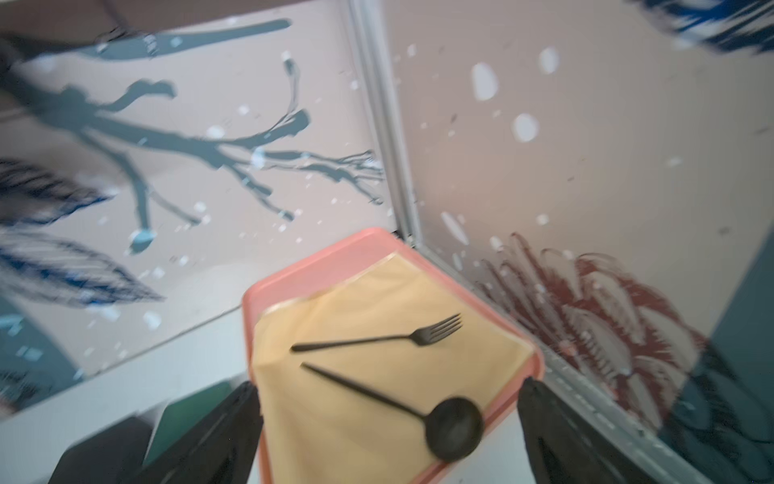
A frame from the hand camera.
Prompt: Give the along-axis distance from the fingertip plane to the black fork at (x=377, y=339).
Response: About 18.0cm.

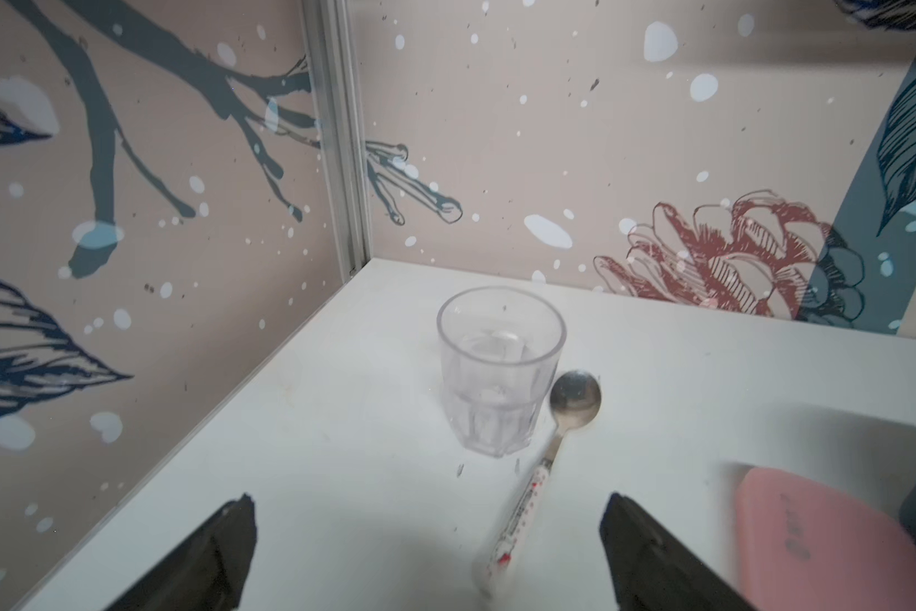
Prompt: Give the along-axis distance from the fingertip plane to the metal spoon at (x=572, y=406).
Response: About 15.7cm.

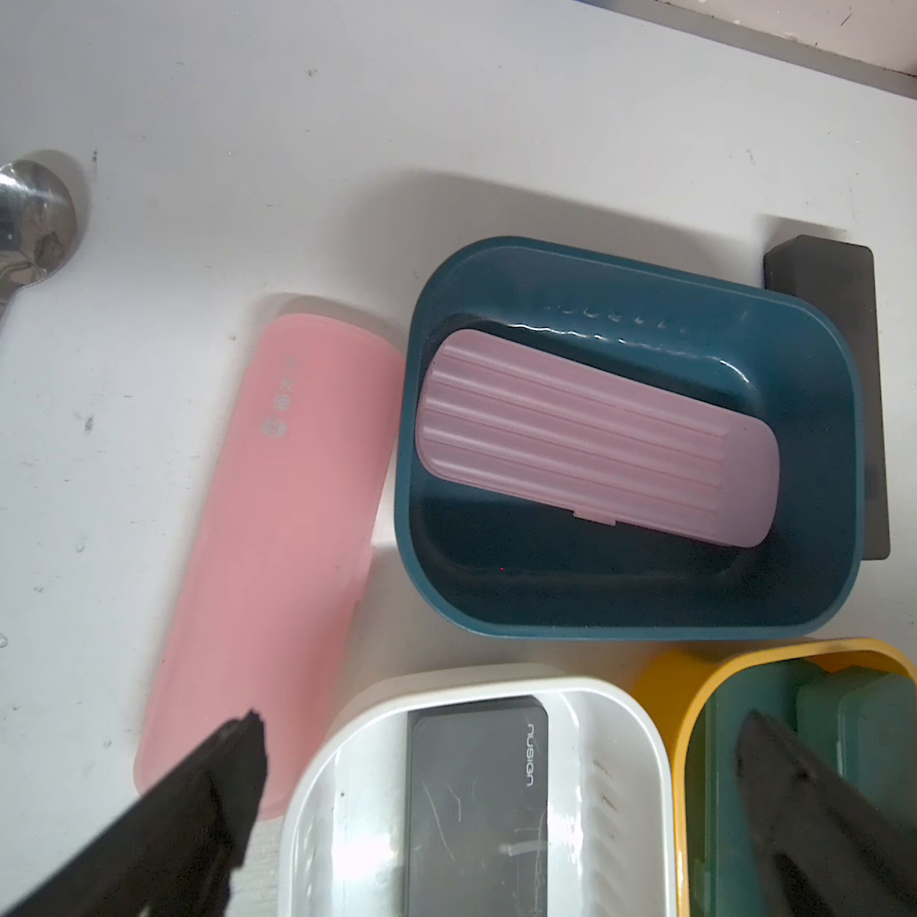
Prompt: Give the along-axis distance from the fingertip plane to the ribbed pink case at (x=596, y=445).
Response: About 18.0cm.

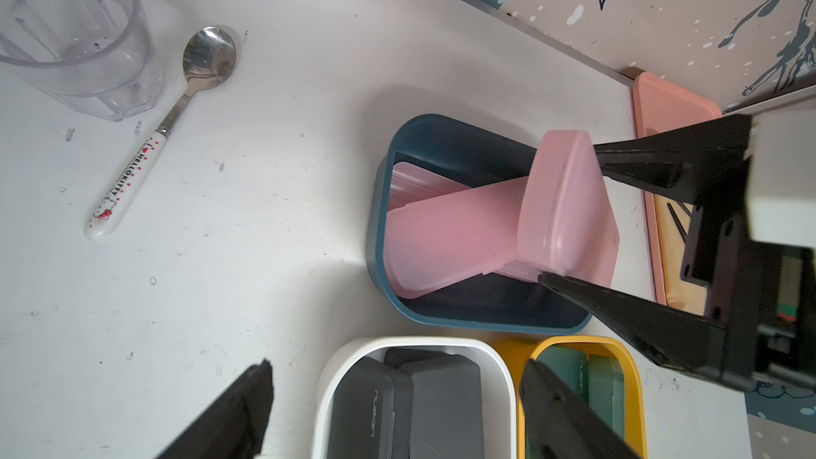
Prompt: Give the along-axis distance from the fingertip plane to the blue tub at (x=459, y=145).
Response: About 23.9cm.

